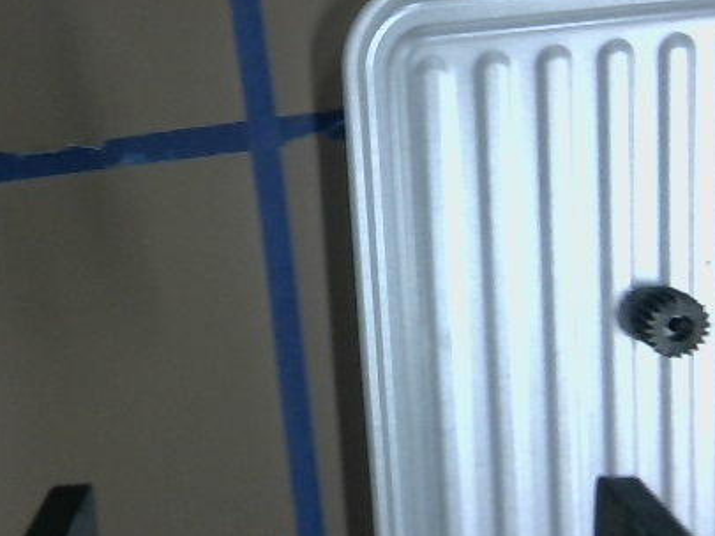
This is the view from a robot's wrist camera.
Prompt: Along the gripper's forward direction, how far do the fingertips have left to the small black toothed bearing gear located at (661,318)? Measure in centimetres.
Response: Looks like 11.1 cm.

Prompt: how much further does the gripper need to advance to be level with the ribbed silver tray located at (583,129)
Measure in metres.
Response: Something like 0.119 m.

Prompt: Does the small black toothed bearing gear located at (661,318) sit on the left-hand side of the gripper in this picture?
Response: No.

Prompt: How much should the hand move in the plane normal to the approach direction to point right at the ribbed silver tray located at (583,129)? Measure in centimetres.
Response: Move 8.8 cm right and 7.0 cm up.

